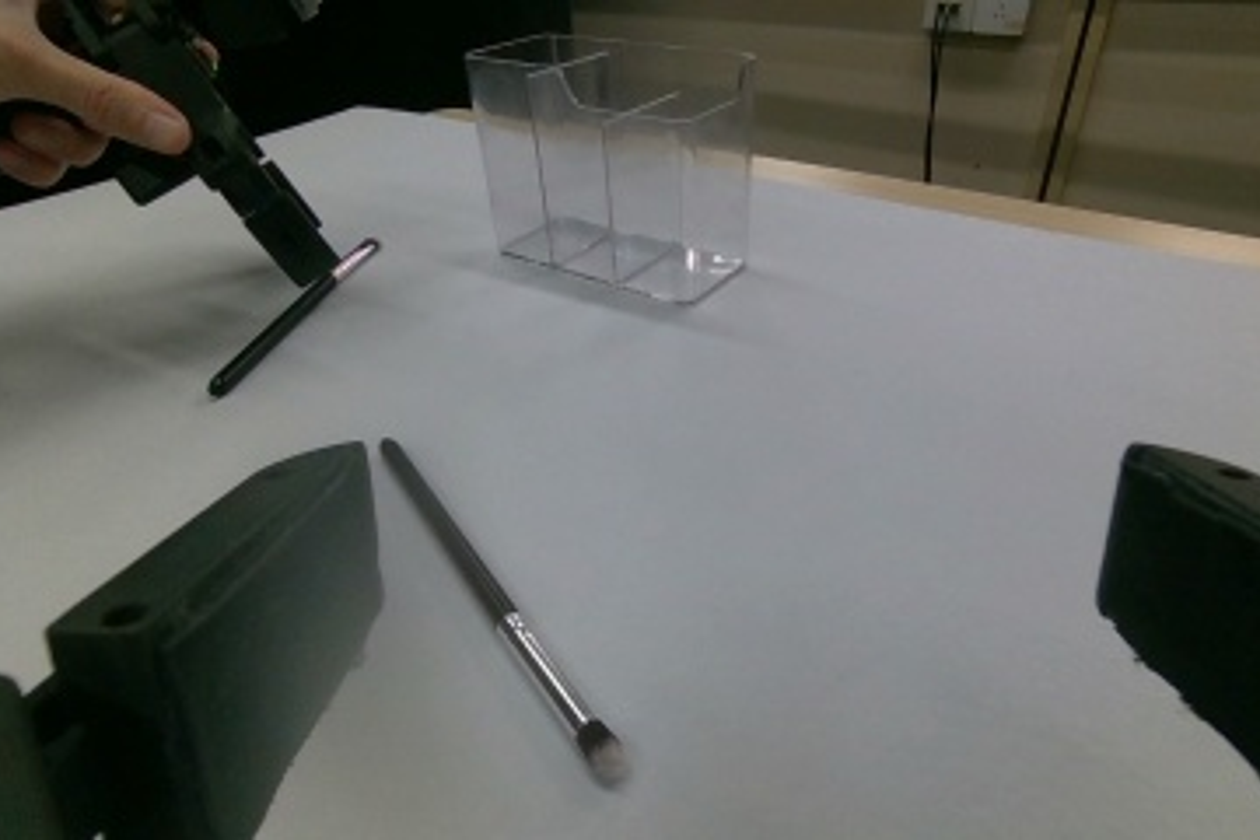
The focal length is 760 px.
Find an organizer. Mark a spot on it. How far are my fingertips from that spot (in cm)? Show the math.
Where the fingertips would meet: pixel (731, 477), depth: about 11.2 cm
Organizer: pixel (624, 159), depth: about 32.8 cm
Ahead = object depth - fingertip depth = 32.8 - 11.2 = 21.6 cm
Right of the fingertips: about -2.8 cm
Down from the fingertips: about -12.2 cm
Straight-line distance = sqrt(ahead^2 + right^2 + down^2) = sqrt(21.6^2 + (-2.8)^2 + (-12.2)^2) = 25.0 cm
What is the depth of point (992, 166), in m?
1.410
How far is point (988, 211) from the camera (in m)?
0.489
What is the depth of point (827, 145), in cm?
155.1
